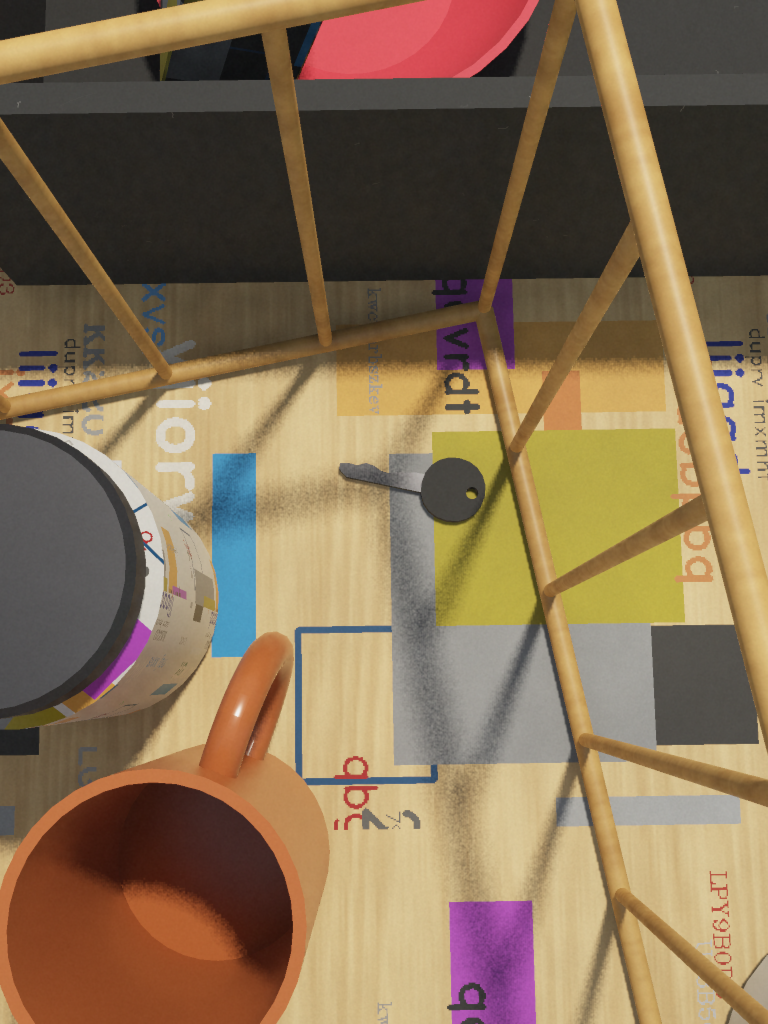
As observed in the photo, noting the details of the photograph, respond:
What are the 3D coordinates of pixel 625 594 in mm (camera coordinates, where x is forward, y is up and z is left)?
(382, -27, -79)

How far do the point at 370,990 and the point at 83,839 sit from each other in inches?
4.34

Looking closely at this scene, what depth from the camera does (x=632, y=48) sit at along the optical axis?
405mm

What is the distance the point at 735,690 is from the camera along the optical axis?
0.377m

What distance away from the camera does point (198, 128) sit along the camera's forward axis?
28.5 centimetres

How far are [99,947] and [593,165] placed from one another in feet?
0.821

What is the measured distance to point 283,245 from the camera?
1.189 feet

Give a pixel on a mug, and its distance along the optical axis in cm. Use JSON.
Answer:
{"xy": [173, 879], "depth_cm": 36.5}

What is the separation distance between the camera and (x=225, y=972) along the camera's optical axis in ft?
1.132

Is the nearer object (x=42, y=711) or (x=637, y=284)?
(x=42, y=711)

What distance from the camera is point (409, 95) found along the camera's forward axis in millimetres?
277

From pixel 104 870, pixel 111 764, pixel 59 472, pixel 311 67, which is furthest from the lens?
pixel 311 67

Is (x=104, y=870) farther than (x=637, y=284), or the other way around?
(x=637, y=284)

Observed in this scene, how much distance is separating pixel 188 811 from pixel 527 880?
0.360 ft

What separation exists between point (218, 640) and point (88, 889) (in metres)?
0.088

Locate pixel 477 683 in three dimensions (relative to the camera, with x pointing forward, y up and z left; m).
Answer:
(0.377, -0.056, -0.030)

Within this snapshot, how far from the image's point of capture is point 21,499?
26.4cm

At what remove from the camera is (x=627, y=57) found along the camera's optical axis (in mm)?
192
